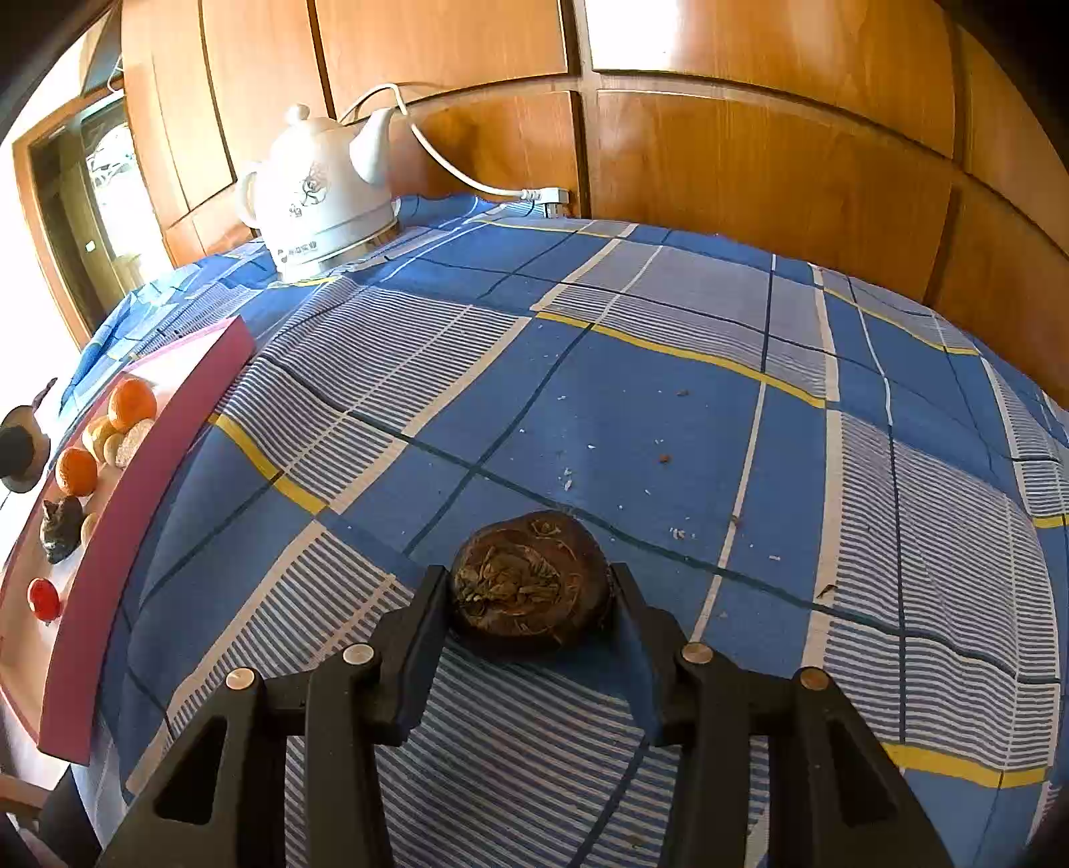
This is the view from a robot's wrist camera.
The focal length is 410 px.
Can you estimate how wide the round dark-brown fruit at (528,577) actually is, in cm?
4.1cm
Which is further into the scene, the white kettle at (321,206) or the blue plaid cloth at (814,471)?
The white kettle
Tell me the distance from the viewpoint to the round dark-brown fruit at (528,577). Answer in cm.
9.9cm
